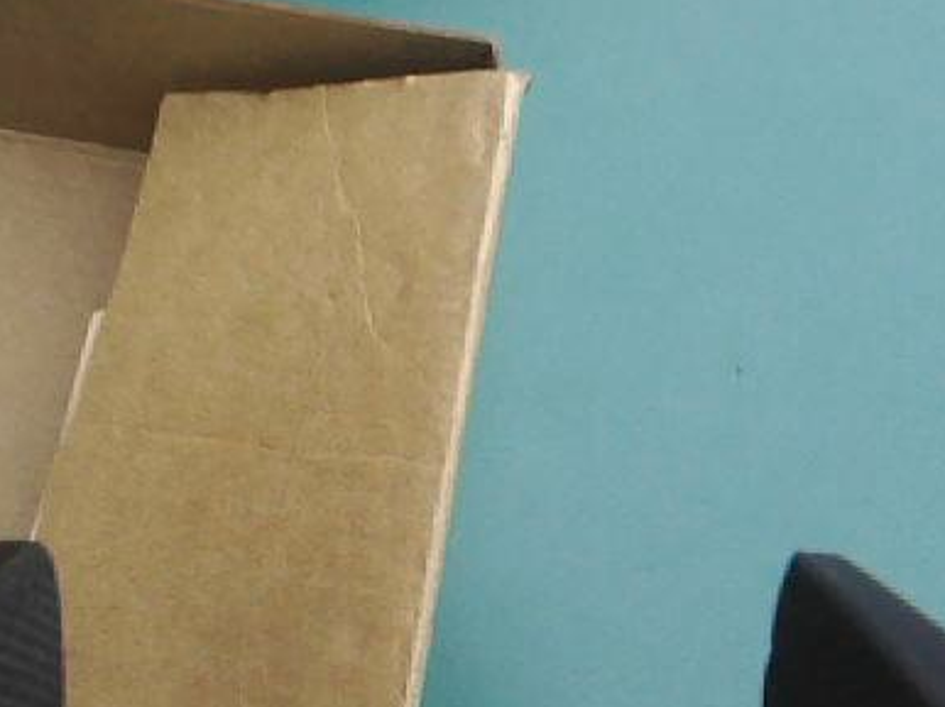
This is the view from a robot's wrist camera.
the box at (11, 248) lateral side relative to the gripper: Left.
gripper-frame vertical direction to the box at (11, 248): Down.
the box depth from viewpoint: 36 centimetres.
